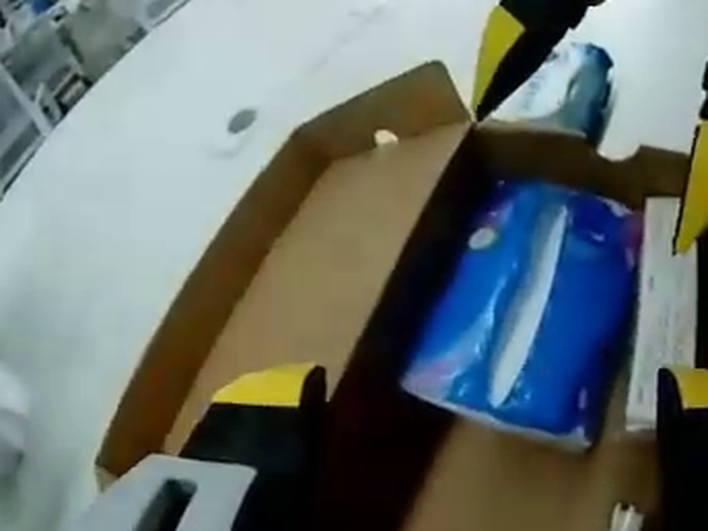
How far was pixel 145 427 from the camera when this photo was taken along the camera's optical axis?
264mm

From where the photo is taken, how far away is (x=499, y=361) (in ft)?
0.599

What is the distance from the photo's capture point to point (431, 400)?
193 millimetres

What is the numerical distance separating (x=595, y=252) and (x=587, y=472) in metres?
0.116

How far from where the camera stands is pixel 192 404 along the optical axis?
0.272 meters

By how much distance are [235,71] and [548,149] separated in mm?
460

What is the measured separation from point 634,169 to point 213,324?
27.9 cm

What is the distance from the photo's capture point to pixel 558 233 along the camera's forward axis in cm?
19.6

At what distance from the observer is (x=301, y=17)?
0.555 m

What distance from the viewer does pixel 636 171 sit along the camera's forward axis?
180 mm

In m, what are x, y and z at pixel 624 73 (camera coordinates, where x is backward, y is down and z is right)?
(-0.303, -0.167, 0.233)

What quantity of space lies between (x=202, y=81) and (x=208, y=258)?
369 mm

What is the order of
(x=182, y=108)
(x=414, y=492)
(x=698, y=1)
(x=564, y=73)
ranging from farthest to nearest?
(x=182, y=108) > (x=698, y=1) > (x=564, y=73) > (x=414, y=492)

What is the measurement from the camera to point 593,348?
0.574 ft

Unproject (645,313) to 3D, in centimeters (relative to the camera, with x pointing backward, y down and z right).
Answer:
(-15.8, 2.6, 12.3)

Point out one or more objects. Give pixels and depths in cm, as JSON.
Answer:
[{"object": "round grommet", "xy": [239, 122], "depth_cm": 45.3}, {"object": "large white bench", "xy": [297, 60], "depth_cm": 48.4}]

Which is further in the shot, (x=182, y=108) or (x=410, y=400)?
(x=182, y=108)

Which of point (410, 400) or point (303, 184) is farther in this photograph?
point (303, 184)
